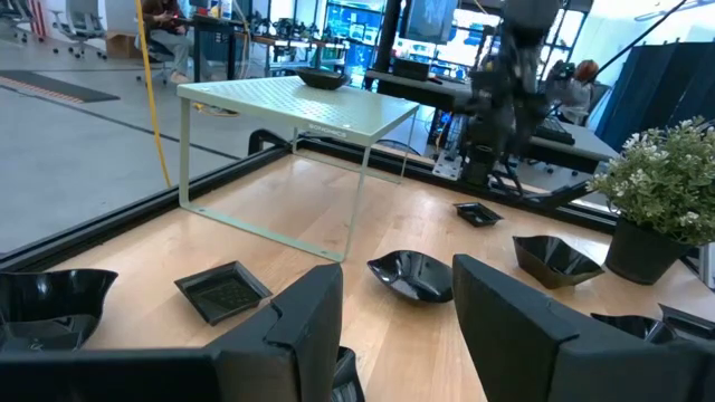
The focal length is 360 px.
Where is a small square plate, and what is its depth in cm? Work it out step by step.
Position in the image: (225, 290)
Opposite edges: (193, 304), (252, 276)
Apparent size = sqrt((252 - 193)^2 + (304 - 276)^2) = 65 px
Real size ≈ 5.7 cm
Distance from the camera = focal length * real size / apparent size = 360 * 5.7 / 65 = 31.6 cm
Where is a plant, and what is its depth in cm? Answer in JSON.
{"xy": [656, 184], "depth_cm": 42.4}
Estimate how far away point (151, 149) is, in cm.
279.8
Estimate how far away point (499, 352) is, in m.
0.077
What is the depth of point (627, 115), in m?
3.728
